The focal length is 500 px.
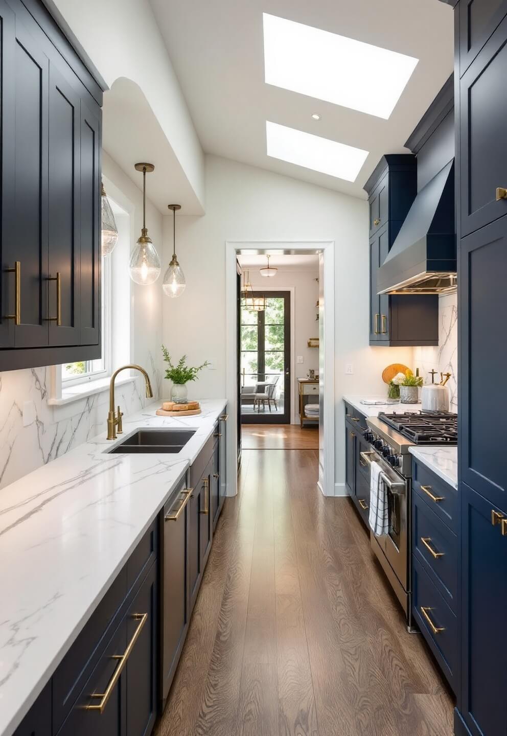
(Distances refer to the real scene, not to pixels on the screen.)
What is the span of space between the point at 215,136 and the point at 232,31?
1462 millimetres

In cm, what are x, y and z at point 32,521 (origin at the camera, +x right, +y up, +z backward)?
(-64, -44, -145)

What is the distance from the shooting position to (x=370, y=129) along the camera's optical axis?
336 cm

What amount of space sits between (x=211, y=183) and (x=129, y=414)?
7.53 ft

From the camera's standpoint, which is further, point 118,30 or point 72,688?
point 118,30

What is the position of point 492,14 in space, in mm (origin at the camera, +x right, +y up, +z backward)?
(709, 1049, -1487)

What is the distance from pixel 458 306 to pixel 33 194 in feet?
4.58

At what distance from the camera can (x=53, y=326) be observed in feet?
4.82

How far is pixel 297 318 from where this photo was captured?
29.5 ft

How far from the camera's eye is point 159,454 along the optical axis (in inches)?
94.4

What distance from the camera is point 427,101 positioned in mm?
2889

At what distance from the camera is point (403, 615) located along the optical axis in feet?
8.56

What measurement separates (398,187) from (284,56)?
4.29 ft

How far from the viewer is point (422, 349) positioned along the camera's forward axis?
14.0ft

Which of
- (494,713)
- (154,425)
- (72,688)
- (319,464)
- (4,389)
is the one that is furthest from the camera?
(319,464)

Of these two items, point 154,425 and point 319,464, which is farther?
point 319,464

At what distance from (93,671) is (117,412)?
184 cm

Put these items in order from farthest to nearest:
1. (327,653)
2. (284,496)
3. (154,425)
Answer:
(284,496) → (154,425) → (327,653)

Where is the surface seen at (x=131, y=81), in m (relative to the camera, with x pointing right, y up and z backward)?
(-0.53, 1.23, -2.15)

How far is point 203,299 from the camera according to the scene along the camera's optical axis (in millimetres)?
4574

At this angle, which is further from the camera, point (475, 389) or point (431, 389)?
point (431, 389)

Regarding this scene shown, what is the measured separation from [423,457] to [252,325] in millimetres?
6899

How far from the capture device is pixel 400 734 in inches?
70.9
